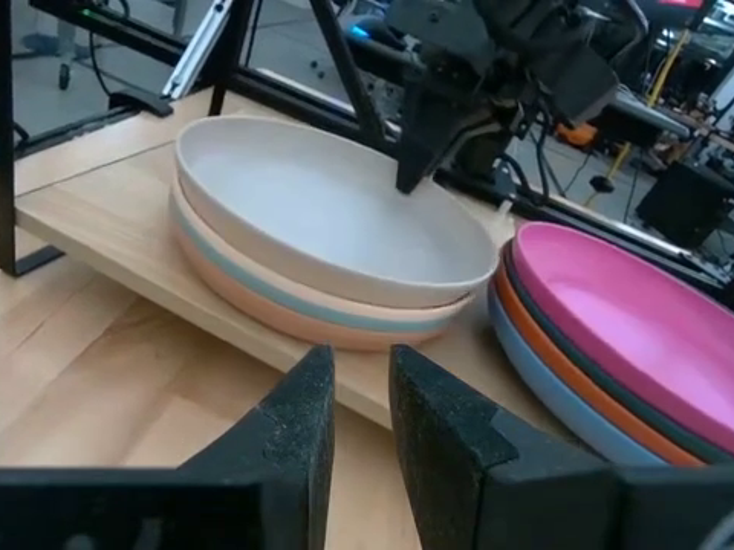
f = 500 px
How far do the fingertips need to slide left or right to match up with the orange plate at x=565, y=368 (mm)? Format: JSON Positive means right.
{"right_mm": 101}

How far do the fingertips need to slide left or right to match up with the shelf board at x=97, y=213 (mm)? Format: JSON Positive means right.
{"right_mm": -128}

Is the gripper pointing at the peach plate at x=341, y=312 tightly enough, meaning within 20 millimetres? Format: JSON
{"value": false}

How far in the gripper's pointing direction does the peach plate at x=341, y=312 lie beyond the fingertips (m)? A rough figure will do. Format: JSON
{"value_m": 0.11}

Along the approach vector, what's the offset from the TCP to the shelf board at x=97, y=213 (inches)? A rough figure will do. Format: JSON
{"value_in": 6}

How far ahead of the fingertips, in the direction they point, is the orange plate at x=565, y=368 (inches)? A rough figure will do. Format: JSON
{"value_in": 4}

